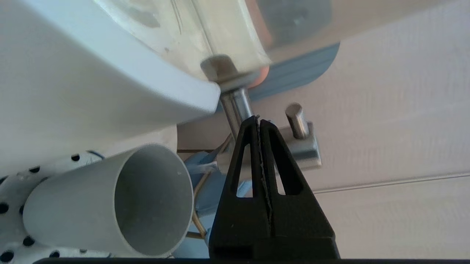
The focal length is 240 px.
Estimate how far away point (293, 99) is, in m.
0.997
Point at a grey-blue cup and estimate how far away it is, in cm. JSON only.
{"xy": [110, 205], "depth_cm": 13.6}
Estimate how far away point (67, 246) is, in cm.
18.3
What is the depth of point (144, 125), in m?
0.108
